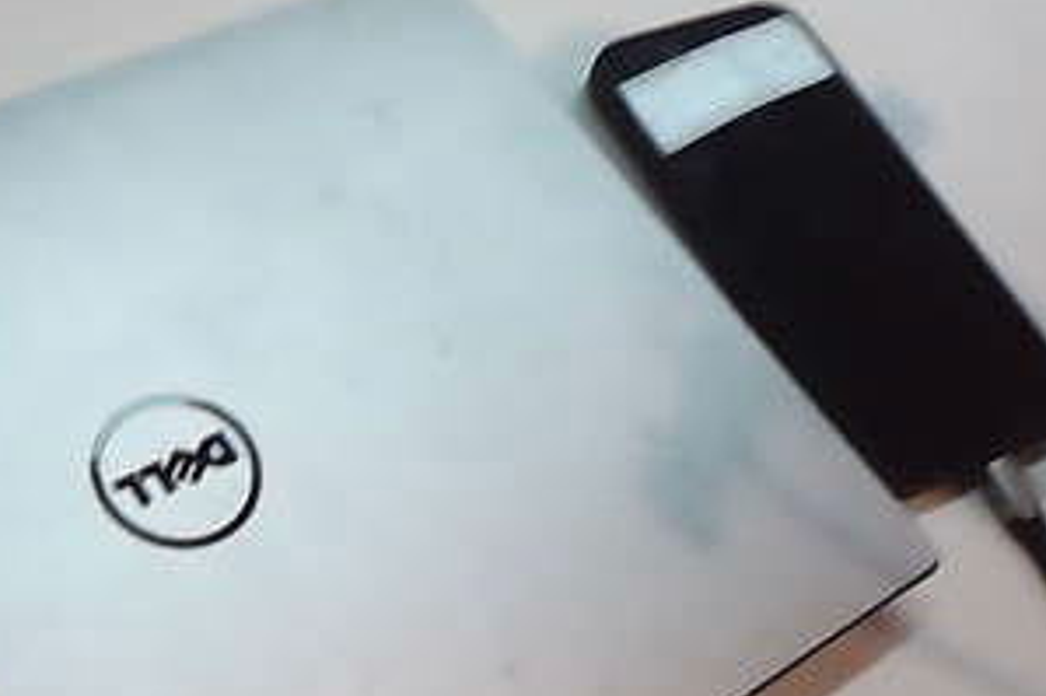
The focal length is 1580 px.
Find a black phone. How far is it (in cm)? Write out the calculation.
Location: (785, 183)
Endpoints: (666, 28), (994, 459)
Span in pixels = sqrt((994 - 666)^2 + (459 - 28)^2) = 542 px
True span ≈ 16.2 cm
Distance = focal length * true span / span in pixels = 1580 * 16.2 / 542 = 47.2 cm
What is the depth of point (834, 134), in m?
0.483
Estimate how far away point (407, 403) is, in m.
0.392
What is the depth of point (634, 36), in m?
0.491
